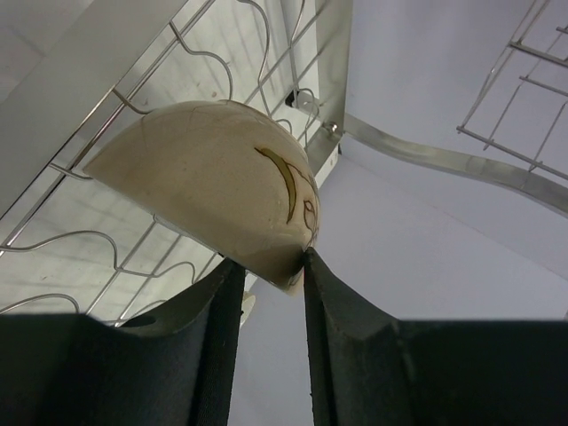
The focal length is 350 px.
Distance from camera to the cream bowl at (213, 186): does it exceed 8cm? Yes.
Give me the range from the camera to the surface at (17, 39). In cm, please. The surface at (17, 39) sits about 14.5cm away.
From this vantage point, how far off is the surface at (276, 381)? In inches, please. It's roughly 29.8in from the lens.
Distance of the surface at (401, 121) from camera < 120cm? Yes.
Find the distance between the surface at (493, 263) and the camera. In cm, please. 76.4cm.
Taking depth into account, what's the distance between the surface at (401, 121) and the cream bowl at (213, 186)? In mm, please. About 527mm, straight-line.
